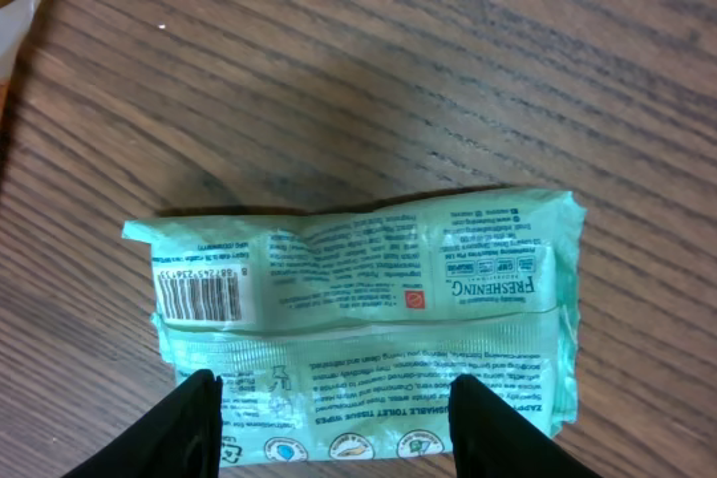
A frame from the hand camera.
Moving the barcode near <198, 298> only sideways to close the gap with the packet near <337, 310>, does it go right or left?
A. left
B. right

B

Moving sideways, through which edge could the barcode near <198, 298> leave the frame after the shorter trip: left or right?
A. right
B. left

B

